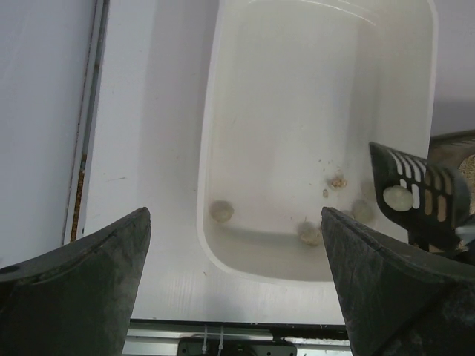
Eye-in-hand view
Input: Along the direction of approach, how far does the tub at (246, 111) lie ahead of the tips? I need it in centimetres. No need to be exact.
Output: 30 centimetres.
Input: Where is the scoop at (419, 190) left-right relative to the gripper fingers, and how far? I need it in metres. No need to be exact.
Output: 0.19 metres to the right.
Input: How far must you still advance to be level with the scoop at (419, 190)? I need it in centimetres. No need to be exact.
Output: 10 centimetres.
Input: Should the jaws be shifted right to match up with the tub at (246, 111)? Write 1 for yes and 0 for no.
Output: 1
